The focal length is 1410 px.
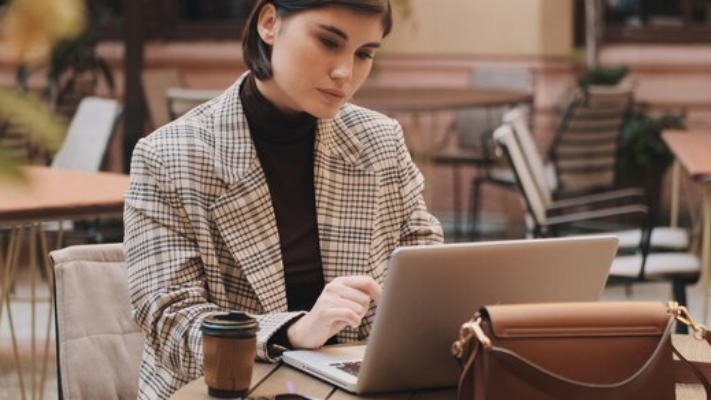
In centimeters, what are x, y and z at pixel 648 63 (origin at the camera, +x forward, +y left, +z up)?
(906, -188, 87)

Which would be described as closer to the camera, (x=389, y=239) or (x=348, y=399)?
(x=348, y=399)

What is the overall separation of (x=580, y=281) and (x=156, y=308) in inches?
24.6

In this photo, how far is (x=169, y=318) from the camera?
2072 mm

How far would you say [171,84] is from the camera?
7.63 metres

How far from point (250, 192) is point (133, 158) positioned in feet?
0.63

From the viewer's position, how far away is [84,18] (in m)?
0.57

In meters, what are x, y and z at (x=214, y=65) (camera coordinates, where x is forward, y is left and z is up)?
(9.41, 0.94, 0.90)

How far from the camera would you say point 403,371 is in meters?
1.85

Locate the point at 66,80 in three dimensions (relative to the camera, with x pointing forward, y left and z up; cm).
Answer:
(887, 181, 75)

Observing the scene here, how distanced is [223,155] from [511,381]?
767 millimetres

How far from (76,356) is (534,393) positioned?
99 cm

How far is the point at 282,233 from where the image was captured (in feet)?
7.66

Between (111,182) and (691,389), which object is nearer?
(691,389)

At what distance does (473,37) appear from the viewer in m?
9.14

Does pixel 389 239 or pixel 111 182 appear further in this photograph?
pixel 111 182

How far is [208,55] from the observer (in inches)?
373

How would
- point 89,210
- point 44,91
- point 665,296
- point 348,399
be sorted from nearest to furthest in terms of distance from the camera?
point 348,399, point 89,210, point 665,296, point 44,91

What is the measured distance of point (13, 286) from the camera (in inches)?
250

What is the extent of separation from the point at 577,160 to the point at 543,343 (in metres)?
4.86

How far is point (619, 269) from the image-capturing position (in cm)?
462

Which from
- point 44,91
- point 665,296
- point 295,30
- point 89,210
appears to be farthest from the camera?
point 44,91

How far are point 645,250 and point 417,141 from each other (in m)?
3.27
